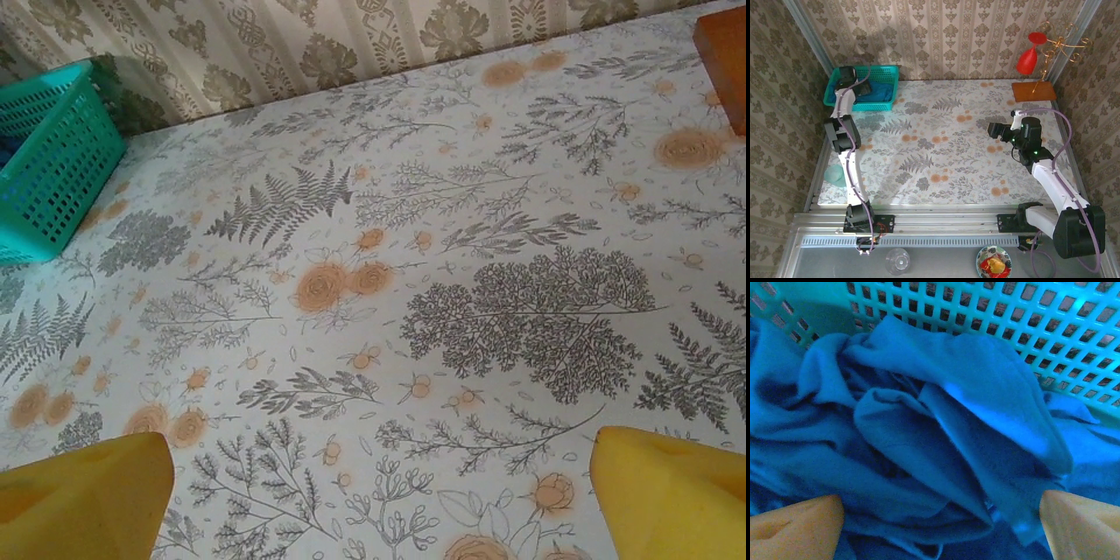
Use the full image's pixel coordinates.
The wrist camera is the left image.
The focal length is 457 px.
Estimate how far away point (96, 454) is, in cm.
8.0
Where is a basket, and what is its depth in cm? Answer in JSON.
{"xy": [47, 150], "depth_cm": 49.0}
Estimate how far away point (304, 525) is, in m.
0.264
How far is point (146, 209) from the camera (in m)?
0.514
